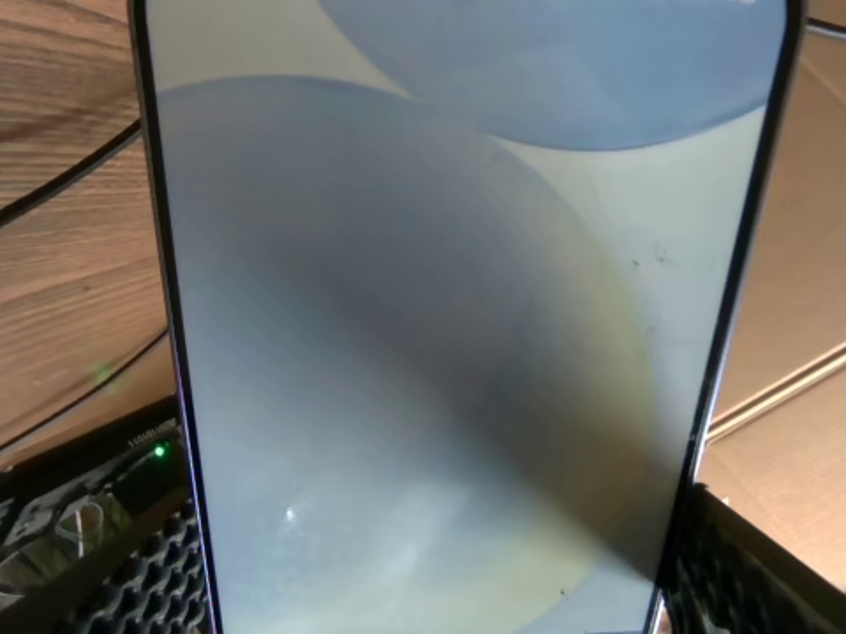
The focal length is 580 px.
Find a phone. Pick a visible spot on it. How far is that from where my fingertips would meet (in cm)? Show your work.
Where the fingertips would meet: pixel (415, 520), depth ≈ 9.5 cm
Phone: pixel (460, 173), depth ≈ 6.8 cm
Forward = object depth − fingertip depth = 6.8 − 9.5 = -2.7 cm
Right of the fingertips ≈ 0.6 cm
Down from the fingertips ≈ -5.1 cm
Total distance = √(forward² + right² + down²) = √((-2.7)² + 0.6² + (-5.1)²) = 5.8 cm
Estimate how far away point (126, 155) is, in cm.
22.0
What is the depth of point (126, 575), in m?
0.068
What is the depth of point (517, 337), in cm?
7.6
